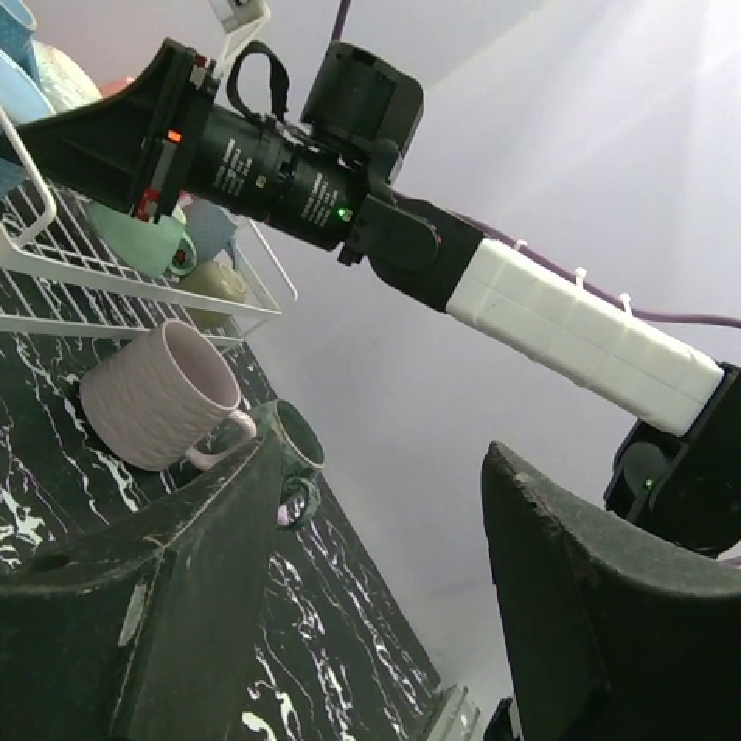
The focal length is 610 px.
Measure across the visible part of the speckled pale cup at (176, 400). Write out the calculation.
Real size ≈ 12.1 cm
Endpoints: (109, 447), (228, 365)
Size in pixels = √((228 - 109)² + (447 - 365)²) = 145 px
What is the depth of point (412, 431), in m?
0.843
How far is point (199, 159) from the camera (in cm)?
35.5
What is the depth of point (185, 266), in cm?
65.0
